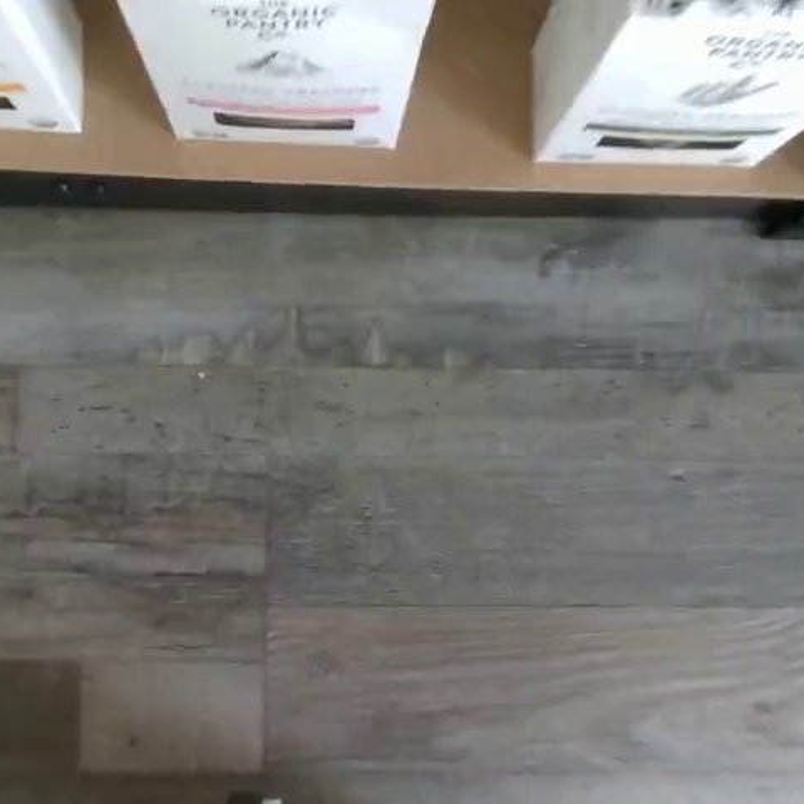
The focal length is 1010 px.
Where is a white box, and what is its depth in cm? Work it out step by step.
Pixel: (252, 71)
Endpoints: (151, 73), (412, 73)
Size in the image = 412 − 151 = 261 px
True size ≈ 11.7 cm
Distance = focal length × true size ÷ size in the image = 1010 × 11.7 ÷ 261 = 45.3 cm
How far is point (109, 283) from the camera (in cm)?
61.2
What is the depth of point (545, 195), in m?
0.598
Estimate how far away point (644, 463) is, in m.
0.613
